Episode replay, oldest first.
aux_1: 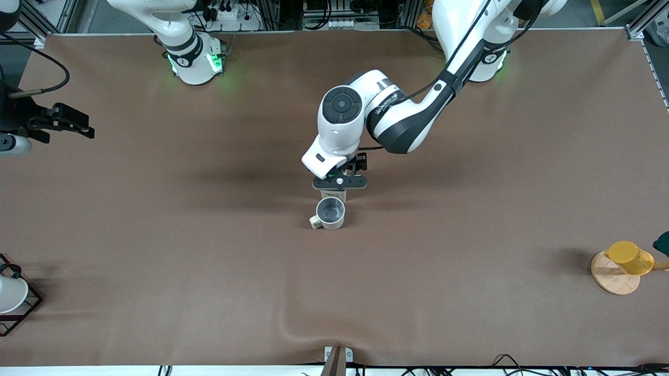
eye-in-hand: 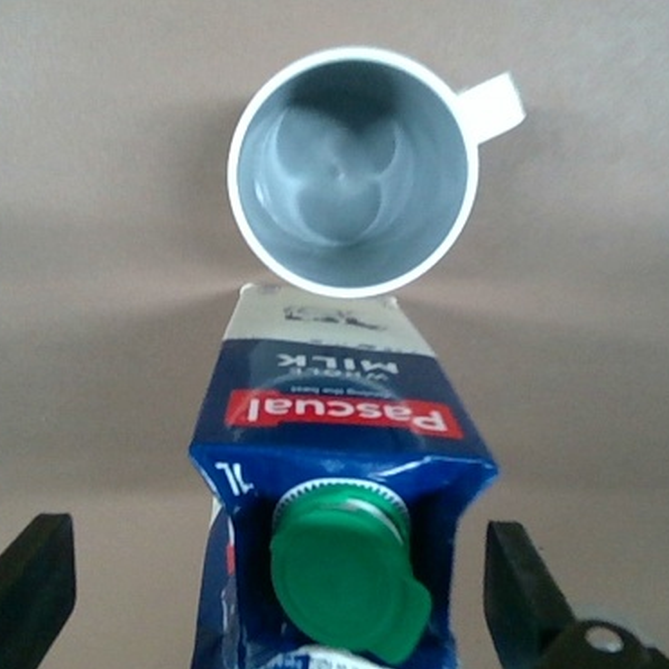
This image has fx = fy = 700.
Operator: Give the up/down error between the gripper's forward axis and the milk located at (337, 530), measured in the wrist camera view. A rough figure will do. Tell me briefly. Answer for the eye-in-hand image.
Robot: Move 16 millimetres up.
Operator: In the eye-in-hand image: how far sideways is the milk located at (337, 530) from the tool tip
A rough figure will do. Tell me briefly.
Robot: Close to 13 millimetres to the right.
